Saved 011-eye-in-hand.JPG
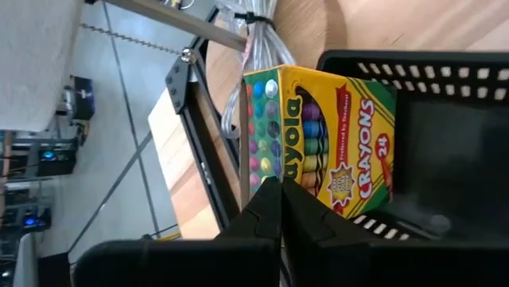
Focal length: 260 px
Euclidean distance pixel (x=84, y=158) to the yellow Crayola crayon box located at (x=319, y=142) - 4.440 metres
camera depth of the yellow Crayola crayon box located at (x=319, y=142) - 0.123 metres
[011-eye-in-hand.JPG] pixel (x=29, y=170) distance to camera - 3.876 metres
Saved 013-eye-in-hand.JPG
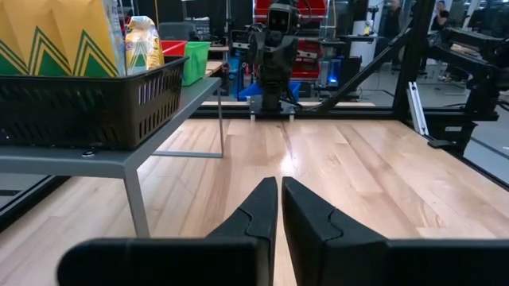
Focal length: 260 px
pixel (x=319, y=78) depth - 3.602 metres
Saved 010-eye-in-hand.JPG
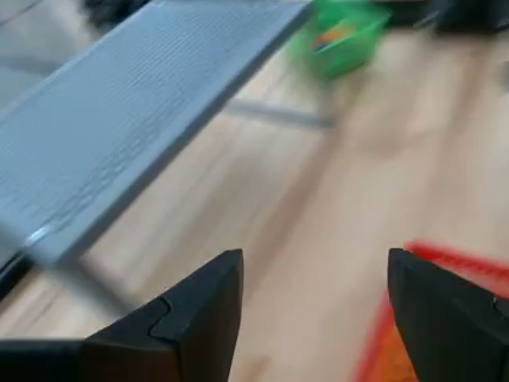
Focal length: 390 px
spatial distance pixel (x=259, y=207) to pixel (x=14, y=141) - 0.234 metres
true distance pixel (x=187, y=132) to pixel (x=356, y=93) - 0.300 metres
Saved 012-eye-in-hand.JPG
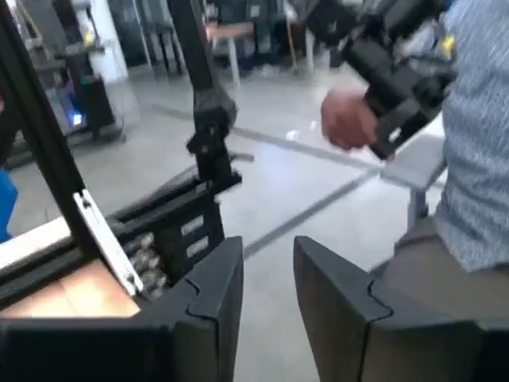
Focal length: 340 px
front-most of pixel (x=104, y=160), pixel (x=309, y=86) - pixel (x=104, y=160)
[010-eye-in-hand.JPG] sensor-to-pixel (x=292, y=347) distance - 0.311 metres
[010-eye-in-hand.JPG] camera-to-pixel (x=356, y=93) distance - 0.508 metres
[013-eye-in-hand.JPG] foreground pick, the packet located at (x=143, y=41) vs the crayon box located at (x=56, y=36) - the crayon box
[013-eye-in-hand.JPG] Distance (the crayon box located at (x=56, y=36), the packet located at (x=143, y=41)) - 0.063 metres
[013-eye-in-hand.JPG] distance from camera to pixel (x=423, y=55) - 0.662 metres
